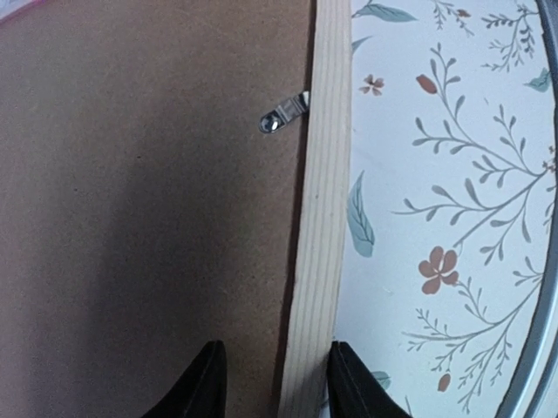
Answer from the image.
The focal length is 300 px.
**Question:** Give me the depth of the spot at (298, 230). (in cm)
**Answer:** Approximately 10.5 centimetres.

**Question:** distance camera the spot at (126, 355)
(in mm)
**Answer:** Approximately 106 millimetres.

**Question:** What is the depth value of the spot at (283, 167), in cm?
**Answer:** Approximately 10.9 centimetres.

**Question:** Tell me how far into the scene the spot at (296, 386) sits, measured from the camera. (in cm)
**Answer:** Approximately 9.4 centimetres.

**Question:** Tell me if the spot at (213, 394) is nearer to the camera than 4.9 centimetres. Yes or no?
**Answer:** No.

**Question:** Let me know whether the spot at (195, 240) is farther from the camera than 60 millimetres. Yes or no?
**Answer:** Yes.

